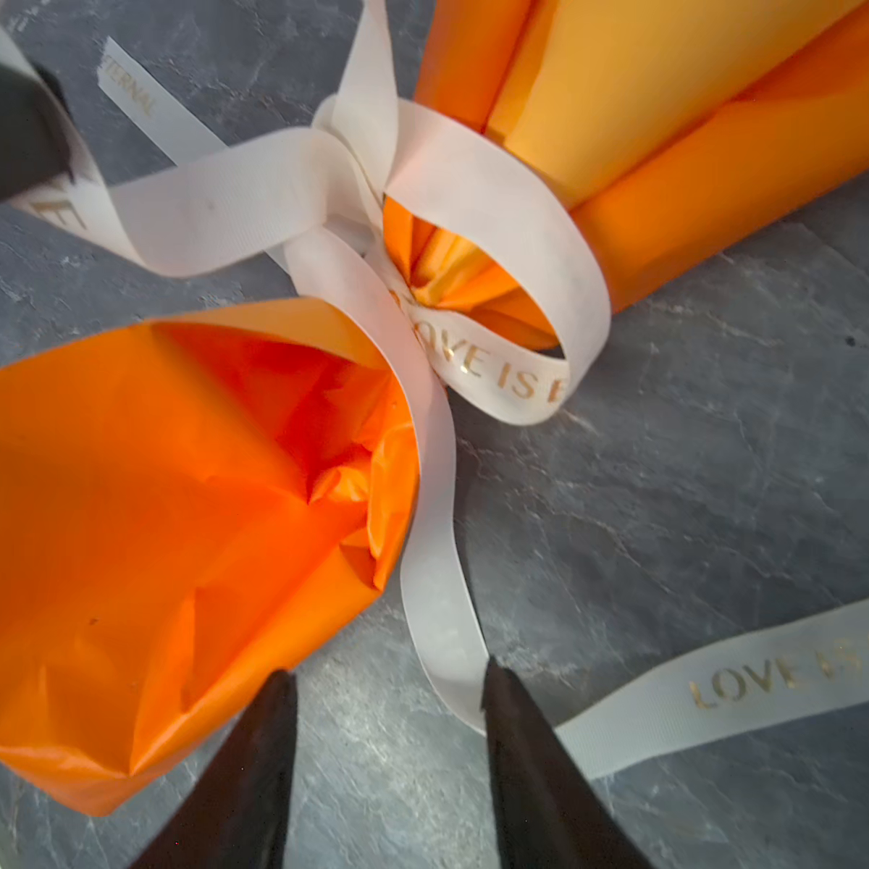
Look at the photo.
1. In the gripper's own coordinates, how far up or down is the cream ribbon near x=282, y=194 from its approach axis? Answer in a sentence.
In the gripper's own frame, the vertical correction needed to align with the cream ribbon near x=282, y=194 is 7.8 centimeters up.
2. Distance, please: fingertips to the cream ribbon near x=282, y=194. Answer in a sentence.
The fingertips are 12.2 centimeters from the cream ribbon near x=282, y=194.
